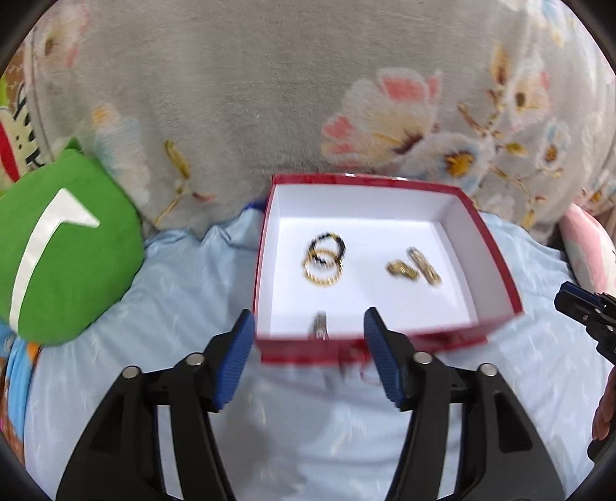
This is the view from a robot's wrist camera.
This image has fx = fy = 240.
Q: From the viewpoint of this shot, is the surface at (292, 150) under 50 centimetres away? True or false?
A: True
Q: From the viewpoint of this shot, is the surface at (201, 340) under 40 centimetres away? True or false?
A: True
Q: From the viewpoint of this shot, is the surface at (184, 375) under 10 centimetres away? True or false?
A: True
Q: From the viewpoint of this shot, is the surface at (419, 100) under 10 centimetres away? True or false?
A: False
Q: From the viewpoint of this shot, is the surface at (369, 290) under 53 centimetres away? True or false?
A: True
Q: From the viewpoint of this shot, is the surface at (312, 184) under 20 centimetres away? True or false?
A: False
